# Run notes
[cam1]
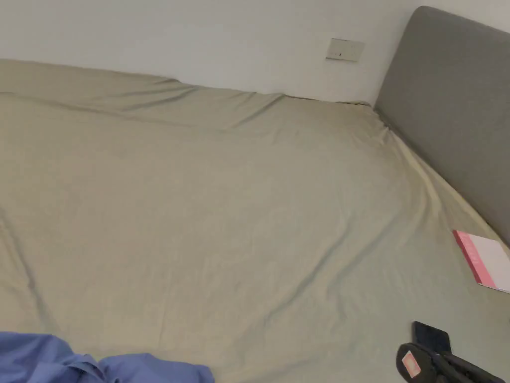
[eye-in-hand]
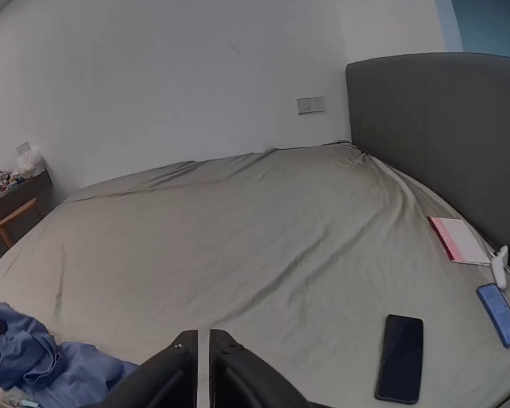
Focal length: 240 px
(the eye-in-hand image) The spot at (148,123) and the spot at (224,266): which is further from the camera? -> The spot at (148,123)
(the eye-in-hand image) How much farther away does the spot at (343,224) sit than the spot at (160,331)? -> Roughly 27.9 centimeters
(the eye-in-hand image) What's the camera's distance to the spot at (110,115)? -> Roughly 131.5 centimeters
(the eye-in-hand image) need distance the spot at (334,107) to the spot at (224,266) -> Roughly 129.8 centimeters
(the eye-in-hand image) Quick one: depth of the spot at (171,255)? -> Roughly 61.5 centimeters
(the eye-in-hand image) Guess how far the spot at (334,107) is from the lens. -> Roughly 141.9 centimeters
